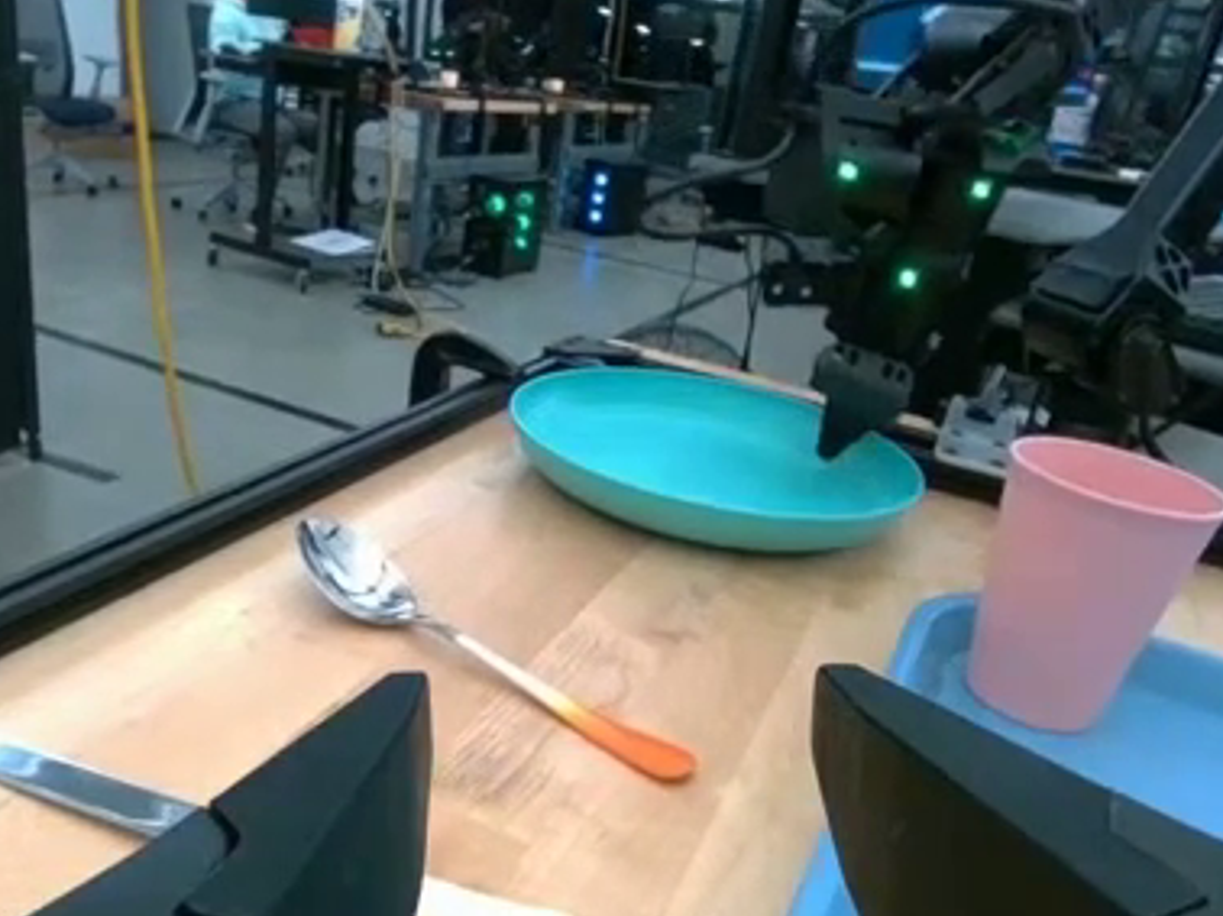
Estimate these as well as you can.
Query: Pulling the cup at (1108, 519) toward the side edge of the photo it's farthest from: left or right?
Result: left
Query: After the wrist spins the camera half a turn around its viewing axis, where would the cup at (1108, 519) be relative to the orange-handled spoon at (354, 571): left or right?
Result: left
